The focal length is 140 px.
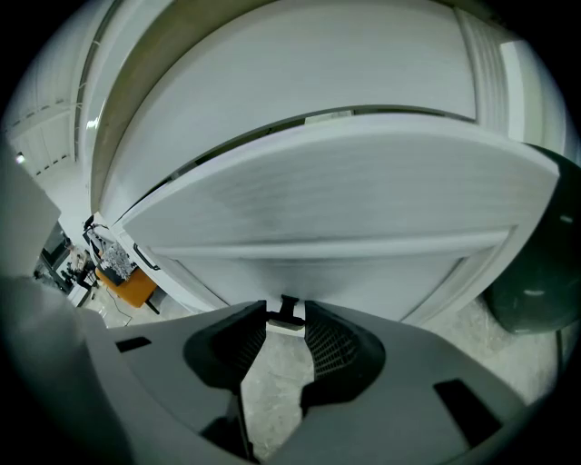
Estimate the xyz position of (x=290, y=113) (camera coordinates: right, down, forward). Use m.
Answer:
(0.002, -0.070, 0.064)

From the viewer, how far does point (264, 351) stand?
51.5 cm

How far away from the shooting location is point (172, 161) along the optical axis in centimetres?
9.7

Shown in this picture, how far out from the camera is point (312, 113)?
0.207 feet

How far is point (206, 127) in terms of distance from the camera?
75 millimetres

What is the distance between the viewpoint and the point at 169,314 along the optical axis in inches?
27.66

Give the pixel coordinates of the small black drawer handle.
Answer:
[288, 306]

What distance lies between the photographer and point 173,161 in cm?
9.7

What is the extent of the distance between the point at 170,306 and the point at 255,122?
1.255 m

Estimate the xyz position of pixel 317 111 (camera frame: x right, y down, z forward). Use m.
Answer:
(0.017, -0.070, 0.061)

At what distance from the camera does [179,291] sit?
16.65 inches

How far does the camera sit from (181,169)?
10.3cm
